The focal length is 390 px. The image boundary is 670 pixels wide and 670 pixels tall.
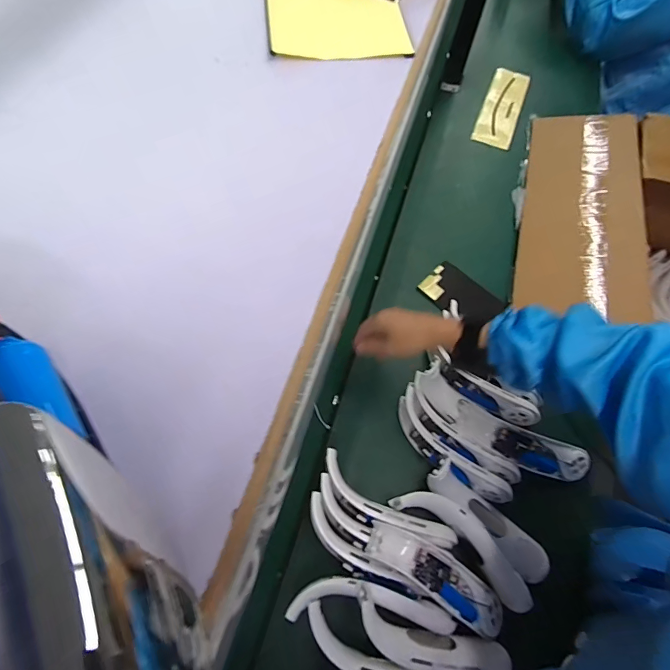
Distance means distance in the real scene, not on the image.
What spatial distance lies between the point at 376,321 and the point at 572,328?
0.22 meters

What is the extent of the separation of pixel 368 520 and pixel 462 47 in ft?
3.38

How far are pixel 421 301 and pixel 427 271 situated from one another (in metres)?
0.07

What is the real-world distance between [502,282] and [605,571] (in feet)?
1.48

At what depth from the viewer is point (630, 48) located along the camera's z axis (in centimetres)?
100.2

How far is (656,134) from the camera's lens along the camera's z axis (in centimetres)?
92.3

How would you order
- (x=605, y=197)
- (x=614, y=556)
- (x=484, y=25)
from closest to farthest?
(x=614, y=556)
(x=605, y=197)
(x=484, y=25)

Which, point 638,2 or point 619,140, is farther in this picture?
point 638,2

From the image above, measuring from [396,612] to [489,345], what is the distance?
32.8 cm

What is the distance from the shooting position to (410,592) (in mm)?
477

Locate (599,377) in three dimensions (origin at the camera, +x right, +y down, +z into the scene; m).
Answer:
(0.233, 0.037, 0.343)

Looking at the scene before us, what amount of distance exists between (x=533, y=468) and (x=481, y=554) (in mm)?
142

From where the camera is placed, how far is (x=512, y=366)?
0.40 metres

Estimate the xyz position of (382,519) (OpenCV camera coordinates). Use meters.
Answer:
(0.059, 0.231, 0.488)

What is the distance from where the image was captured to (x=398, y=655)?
42.1cm

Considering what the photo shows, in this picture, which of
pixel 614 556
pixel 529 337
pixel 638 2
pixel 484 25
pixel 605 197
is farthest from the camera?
pixel 484 25

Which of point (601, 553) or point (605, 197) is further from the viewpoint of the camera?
point (605, 197)

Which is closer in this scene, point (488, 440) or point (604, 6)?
point (488, 440)

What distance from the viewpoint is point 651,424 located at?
12.10 inches

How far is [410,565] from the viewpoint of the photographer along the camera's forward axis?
0.45 m

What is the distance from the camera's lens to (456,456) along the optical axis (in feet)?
1.75

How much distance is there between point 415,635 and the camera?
45.3 centimetres

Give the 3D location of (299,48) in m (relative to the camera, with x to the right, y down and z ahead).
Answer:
(-0.022, -0.176, 0.239)
